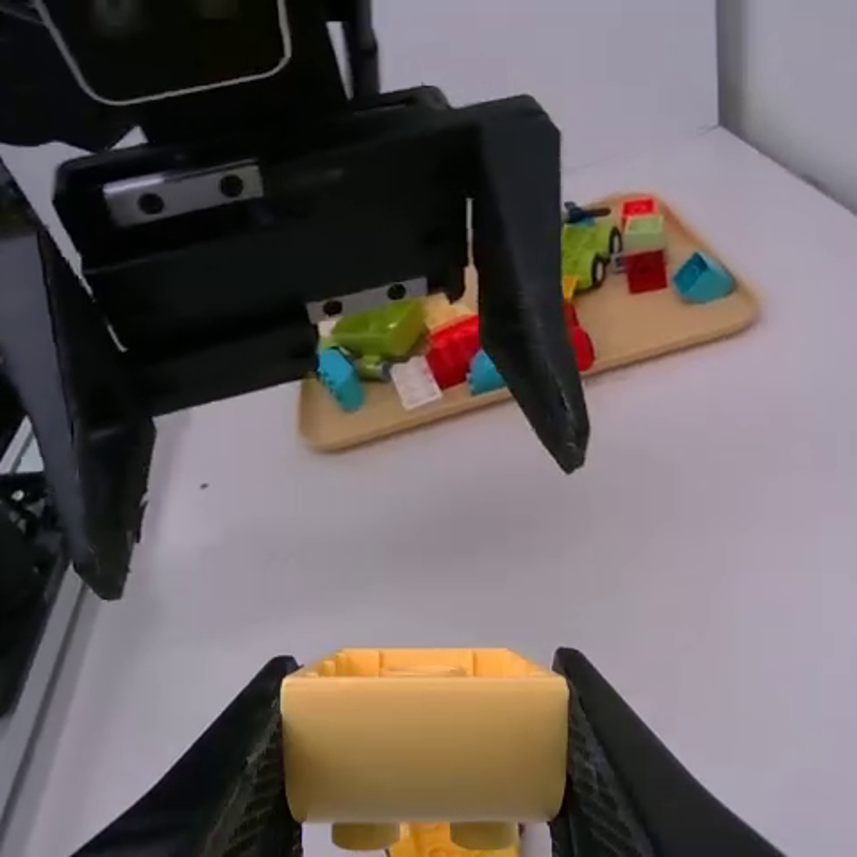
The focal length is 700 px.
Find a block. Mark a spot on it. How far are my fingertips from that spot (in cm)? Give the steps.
Where the fingertips would meet: at (428, 693), depth: about 9.5 cm
Block: at (700, 281), depth: about 55.9 cm
Ahead = object depth - fingertip depth = 55.9 - 9.5 = 46.4 cm
Right of the fingertips: about 22.1 cm
Down from the fingertips: about -15.9 cm
Distance = sqrt(ahead^2 + right^2 + down^2) = sqrt(46.4^2 + 22.1^2 + (-15.9)^2) = 53.8 cm
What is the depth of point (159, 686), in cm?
43.9
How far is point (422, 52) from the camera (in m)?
0.732
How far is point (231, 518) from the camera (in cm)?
54.1
